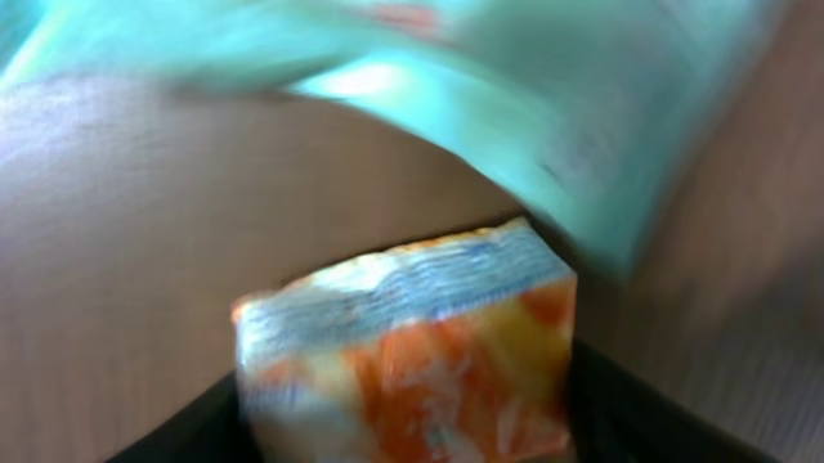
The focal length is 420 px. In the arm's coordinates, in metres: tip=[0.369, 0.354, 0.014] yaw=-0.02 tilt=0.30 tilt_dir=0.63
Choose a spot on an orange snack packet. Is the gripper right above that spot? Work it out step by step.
Orange snack packet: pixel (404, 351)
Going straight down, the gripper lands at: (407, 383)
Error right in the picture ~ -0.004 m
Error up in the picture ~ 0.016 m
Picture right, in the arm's axes = (cos(yaw), sin(yaw)) = (cos(-0.02), sin(-0.02)) = (1.000, -0.020)
Picture up, in the arm's axes = (-sin(yaw), cos(yaw)) = (0.020, 1.000)
Move = error right * picture right + error up * picture up = -0.004 * (1.000, -0.020) + 0.016 * (0.020, 1.000) = (-0.004, 0.016) m
Goal = tip + move = (0.369, 0.354) + (-0.004, 0.016) = (0.365, 0.370) m
Length of the move = sqrt((-0.004)**2 + 0.016**2) = 0.016 m
Lined up (within 0.02 m)? 0.016 < 0.02, so yes
